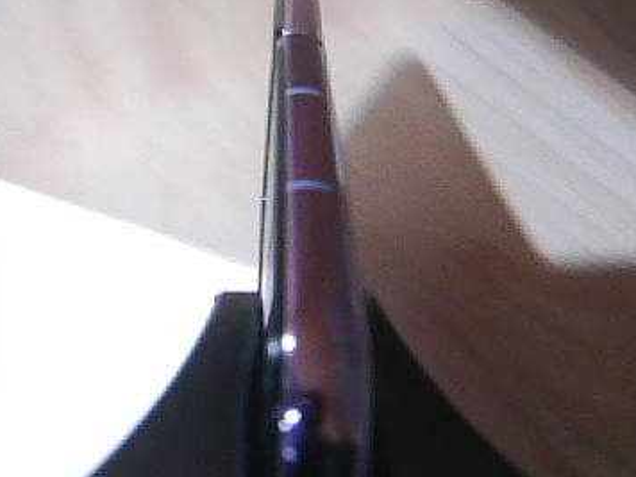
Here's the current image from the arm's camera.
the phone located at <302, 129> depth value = 0.103 m
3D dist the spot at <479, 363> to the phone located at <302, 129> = 0.131 m
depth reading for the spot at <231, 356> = 0.097 m
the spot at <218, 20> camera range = 0.309 m
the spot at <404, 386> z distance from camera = 0.092 m
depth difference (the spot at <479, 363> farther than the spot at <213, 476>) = 0.144 m
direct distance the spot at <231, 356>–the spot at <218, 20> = 0.232 m
